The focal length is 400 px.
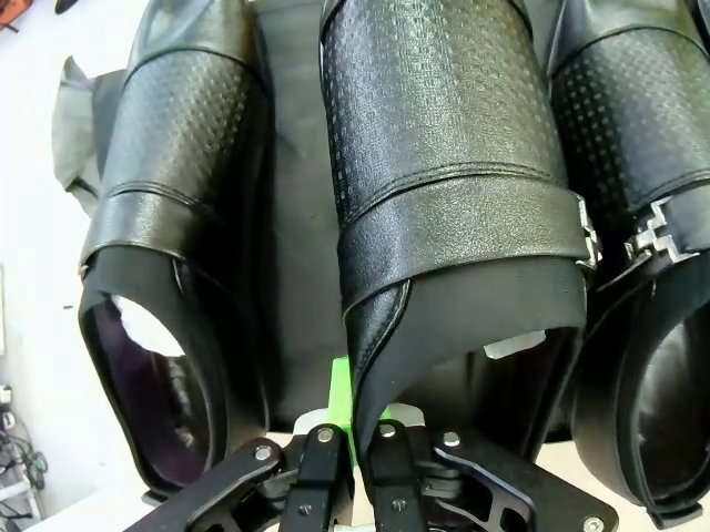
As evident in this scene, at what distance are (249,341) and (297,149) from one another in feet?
0.32

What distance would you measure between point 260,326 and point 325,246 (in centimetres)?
5.4

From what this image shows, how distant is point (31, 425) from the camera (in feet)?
5.00

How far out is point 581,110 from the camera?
0.458ft

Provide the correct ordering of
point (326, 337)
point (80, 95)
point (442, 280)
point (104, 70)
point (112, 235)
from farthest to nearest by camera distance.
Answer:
point (104, 70)
point (80, 95)
point (326, 337)
point (112, 235)
point (442, 280)

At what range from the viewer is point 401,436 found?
0.339 feet

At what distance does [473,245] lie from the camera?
3.58 inches

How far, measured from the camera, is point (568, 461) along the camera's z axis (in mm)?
255

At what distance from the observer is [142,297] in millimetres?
119

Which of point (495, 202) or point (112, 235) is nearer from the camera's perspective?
point (495, 202)

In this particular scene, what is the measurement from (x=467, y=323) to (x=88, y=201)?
769 mm

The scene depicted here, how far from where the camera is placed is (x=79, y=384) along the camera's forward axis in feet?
4.70

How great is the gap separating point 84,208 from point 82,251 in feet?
2.25

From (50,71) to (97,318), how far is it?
7.790 feet

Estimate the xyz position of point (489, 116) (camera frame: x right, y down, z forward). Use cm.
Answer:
(3.6, -4.3, 10.1)

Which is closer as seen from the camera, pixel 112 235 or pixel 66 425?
pixel 112 235

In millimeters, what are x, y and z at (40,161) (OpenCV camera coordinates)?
(-1587, -557, 1512)

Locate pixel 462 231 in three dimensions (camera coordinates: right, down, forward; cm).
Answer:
(2.4, -1.0, 9.2)

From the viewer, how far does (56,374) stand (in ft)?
4.80

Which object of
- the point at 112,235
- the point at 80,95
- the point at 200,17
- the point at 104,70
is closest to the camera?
the point at 112,235

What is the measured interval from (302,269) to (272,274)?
0.055 ft

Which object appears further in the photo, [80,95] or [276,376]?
[80,95]

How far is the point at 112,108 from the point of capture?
20.17 inches
